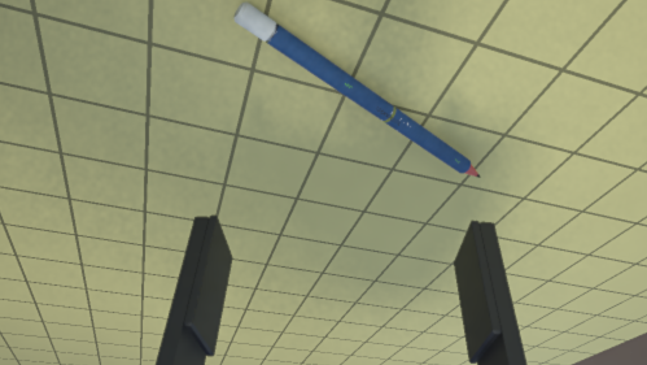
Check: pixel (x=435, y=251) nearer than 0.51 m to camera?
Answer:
yes
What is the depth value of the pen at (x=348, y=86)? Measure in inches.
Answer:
around 6.6 in
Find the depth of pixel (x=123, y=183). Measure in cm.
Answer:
around 22.7 cm
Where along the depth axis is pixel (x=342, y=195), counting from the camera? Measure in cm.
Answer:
around 23.2 cm
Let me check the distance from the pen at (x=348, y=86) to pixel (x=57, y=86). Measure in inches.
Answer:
around 4.5 in
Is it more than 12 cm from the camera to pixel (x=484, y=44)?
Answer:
yes
